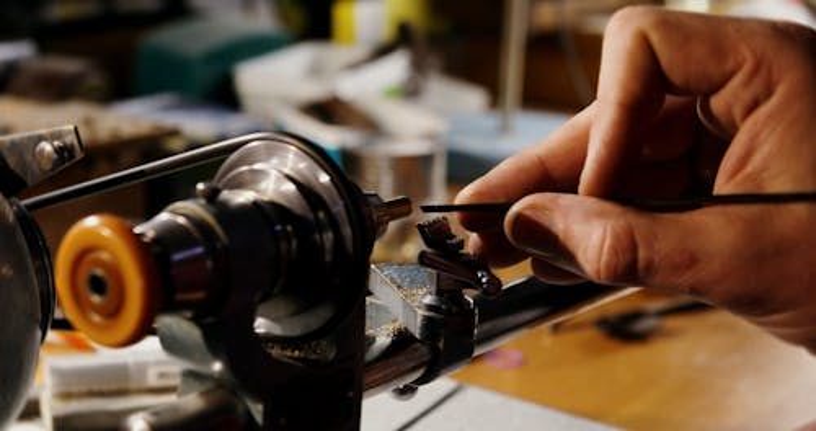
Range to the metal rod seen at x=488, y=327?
~20.6 in.
